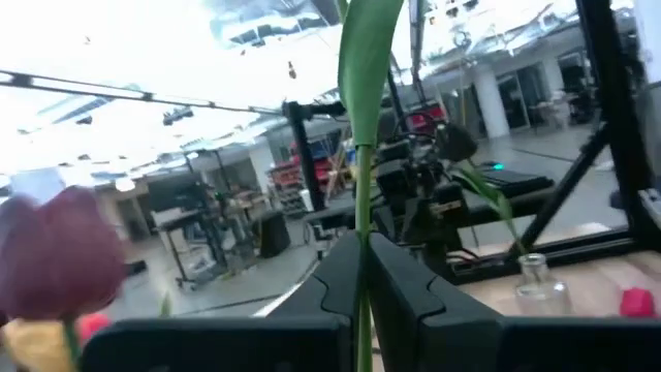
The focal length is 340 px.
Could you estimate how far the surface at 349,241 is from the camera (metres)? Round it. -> 0.10
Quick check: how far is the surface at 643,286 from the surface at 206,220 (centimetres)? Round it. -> 465
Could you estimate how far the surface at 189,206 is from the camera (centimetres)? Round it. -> 453
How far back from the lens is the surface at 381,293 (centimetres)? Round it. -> 8
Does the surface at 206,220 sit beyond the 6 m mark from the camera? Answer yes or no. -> No.
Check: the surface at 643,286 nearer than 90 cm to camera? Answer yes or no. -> Yes.
